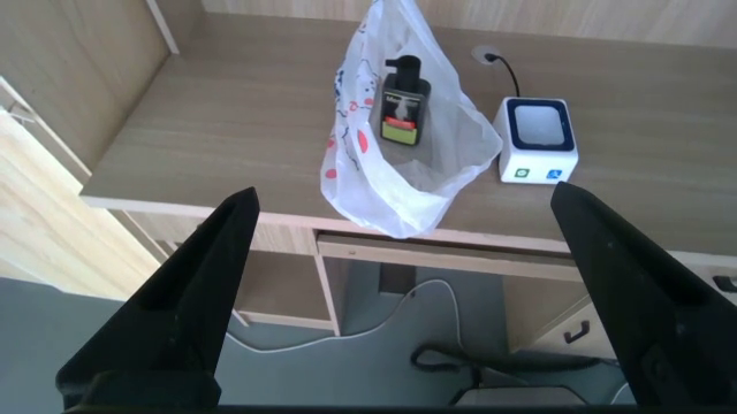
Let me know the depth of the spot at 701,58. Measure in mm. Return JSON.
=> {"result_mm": 683}
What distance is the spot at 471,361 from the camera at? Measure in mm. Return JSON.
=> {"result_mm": 1038}
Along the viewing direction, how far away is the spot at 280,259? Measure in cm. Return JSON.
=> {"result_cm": 108.1}
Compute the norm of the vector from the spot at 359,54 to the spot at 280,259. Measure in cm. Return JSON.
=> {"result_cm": 71.3}
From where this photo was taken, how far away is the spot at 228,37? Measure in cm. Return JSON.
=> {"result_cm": 70.8}
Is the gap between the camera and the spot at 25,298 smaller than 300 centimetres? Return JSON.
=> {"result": true}
